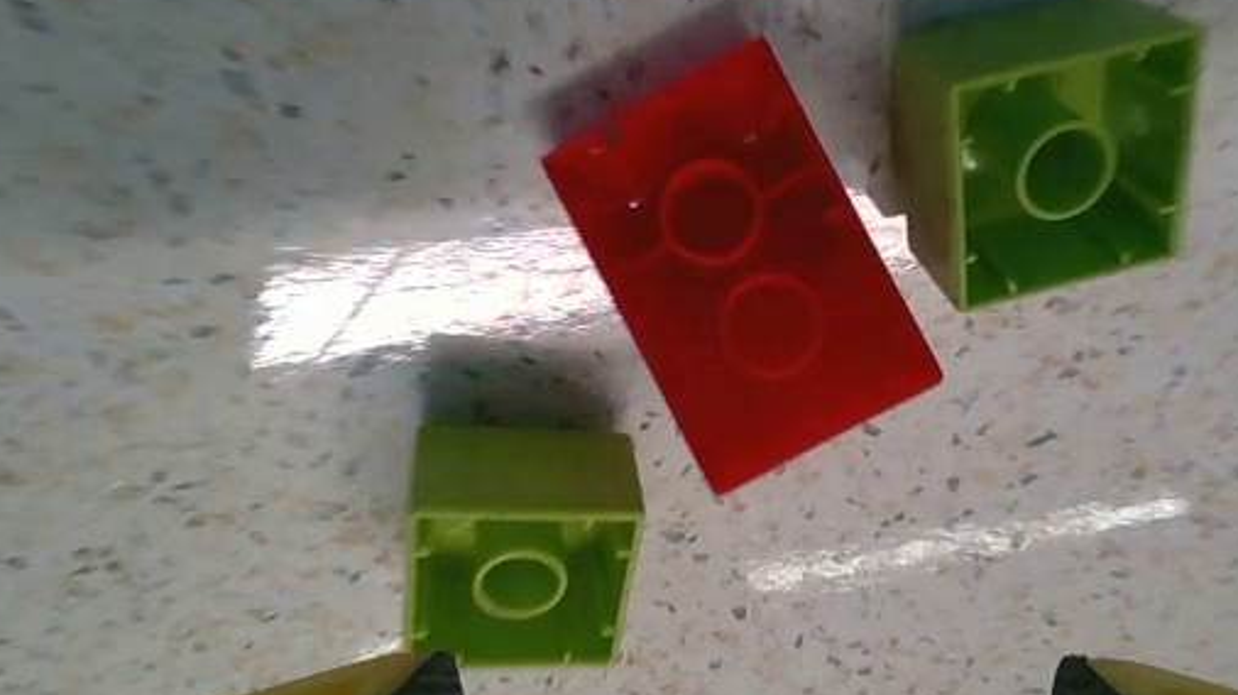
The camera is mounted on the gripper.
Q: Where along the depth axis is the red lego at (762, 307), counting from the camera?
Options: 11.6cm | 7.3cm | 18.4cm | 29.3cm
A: 11.6cm
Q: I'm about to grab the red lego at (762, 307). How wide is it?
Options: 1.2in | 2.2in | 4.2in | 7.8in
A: 1.2in
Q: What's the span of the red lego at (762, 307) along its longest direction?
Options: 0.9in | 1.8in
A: 1.8in
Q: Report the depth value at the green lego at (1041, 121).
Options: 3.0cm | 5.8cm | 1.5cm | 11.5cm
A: 11.5cm
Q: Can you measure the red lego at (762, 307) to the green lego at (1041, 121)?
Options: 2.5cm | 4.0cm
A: 4.0cm
